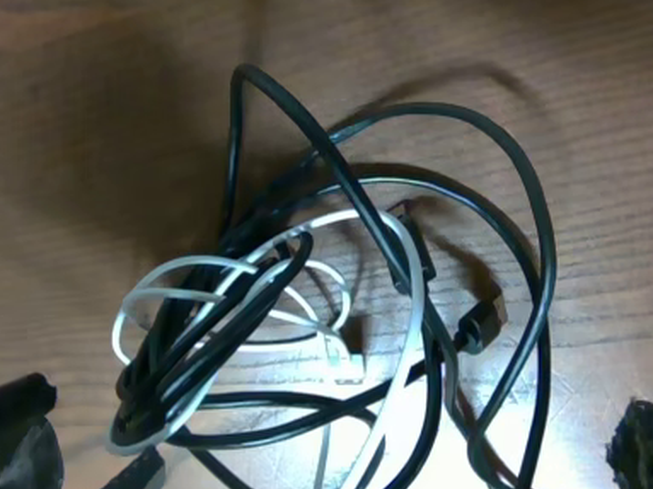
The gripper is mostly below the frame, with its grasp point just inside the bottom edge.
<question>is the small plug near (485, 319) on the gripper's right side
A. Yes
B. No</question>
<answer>A</answer>
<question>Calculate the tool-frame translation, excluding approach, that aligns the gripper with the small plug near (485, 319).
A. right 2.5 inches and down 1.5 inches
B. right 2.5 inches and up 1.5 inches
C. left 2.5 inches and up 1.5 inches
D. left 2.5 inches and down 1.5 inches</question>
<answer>A</answer>
